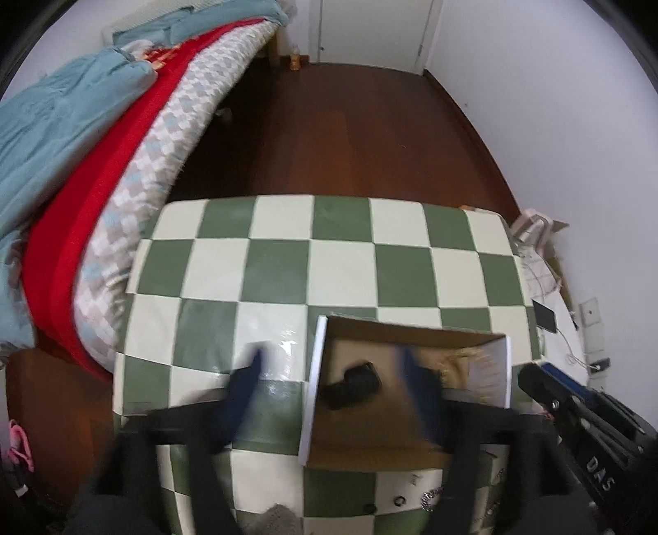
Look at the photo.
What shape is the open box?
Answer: The open box is rectangular.
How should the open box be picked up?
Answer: Grip it by a side wall and keep it level so the things inside don't spill out.
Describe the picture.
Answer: A wide-angle view shows black gripper jaws over a green and white checkered table holding an open cardboard box with a few items in it, with a bed and a door beyond.
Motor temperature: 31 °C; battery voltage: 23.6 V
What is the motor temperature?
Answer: 31 °C
Where along the depth axis is the spot at x=469, y=254, counting from the camera?
Answer: 12.0 inches
Please estimate how far the spot at x=368, y=461 lies from the table at x=341, y=264.
Answer: 8.1 inches
